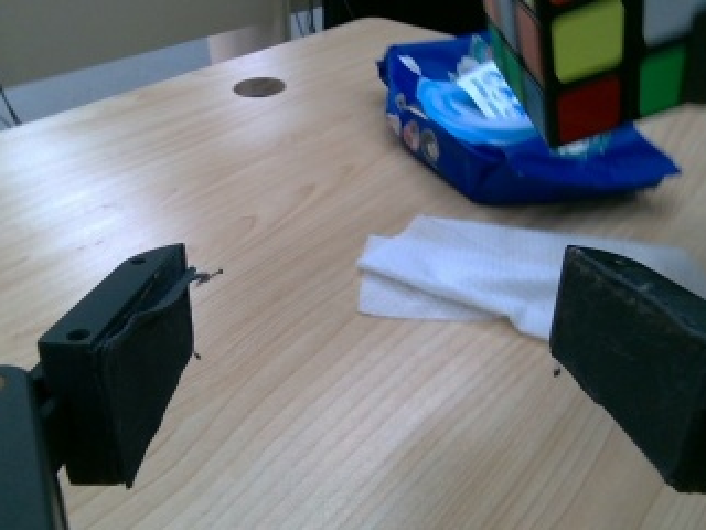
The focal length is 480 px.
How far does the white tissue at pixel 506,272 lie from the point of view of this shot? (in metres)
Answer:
Close to 0.247 metres.
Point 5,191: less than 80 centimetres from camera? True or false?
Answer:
true
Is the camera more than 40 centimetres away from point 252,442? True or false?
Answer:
false
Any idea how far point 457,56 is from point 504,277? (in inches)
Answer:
I'd say 9.1 inches.
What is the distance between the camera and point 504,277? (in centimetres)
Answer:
24.5 centimetres from the camera.
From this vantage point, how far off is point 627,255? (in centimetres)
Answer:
It's about 26.9 centimetres away.
